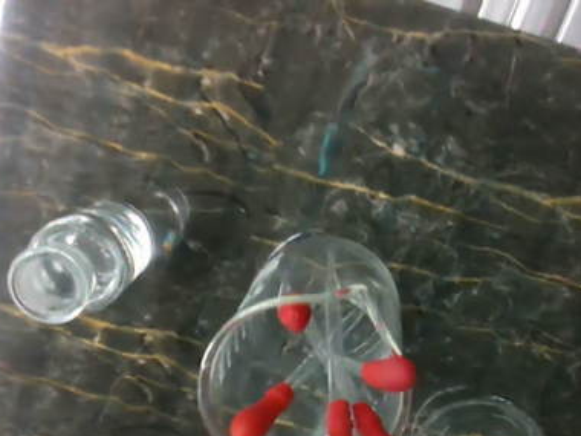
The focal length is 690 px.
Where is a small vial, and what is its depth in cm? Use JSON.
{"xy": [92, 250], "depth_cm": 31.1}
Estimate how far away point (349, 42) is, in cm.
33.4
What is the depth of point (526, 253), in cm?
36.0
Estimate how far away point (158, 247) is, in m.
0.370
